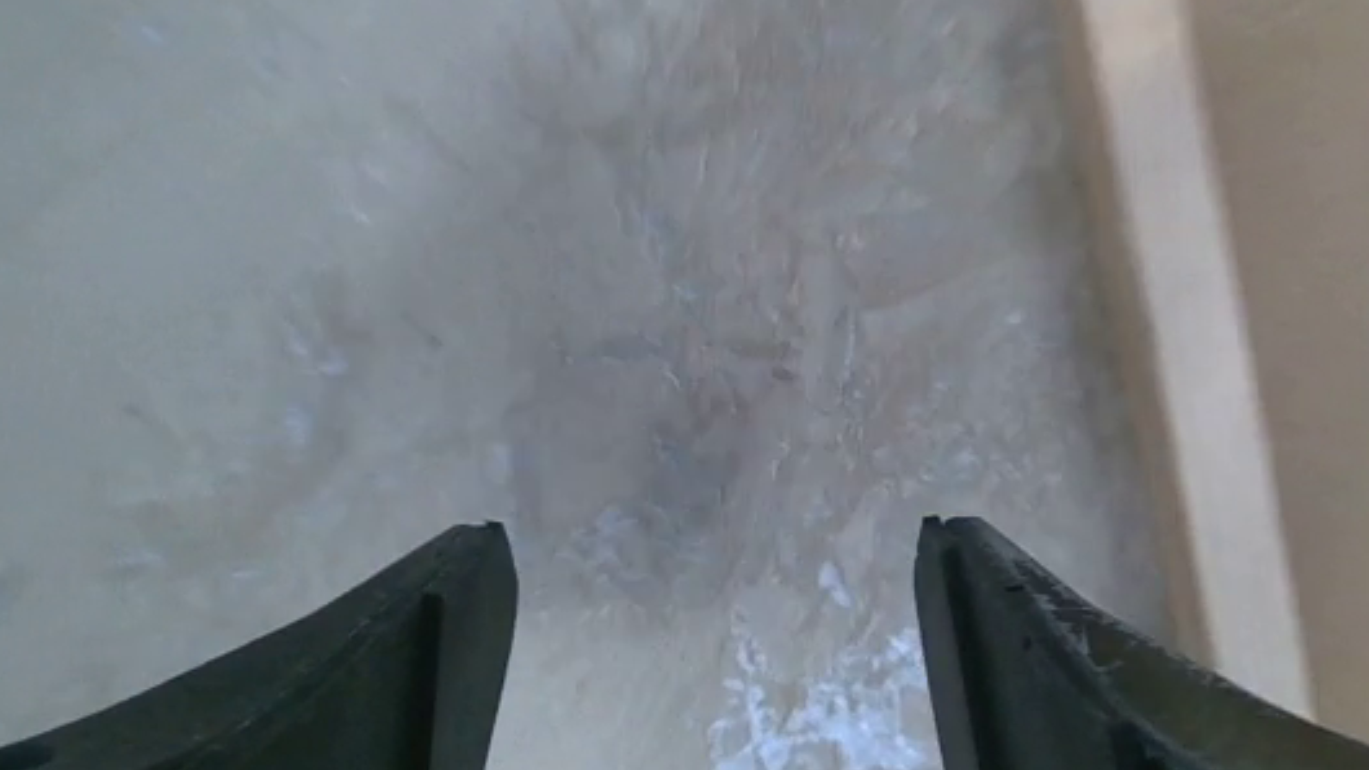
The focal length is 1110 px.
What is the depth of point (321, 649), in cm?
9.4
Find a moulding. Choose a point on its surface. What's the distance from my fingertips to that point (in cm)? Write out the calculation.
Where the fingertips would meet: at (720, 545), depth ≈ 14.8 cm
Moulding: at (1179, 244), depth ≈ 18.8 cm
Ahead = object depth - fingertip depth = 18.8 - 14.8 = 4.0 cm
Right of the fingertips ≈ 7.6 cm
Down from the fingertips ≈ -4.4 cm
Total distance = √(ahead² + right² + down²) = √(4.0² + 7.6² + (-4.4)²) = 9.6 cm
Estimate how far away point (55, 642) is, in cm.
20.1
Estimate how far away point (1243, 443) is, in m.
0.195
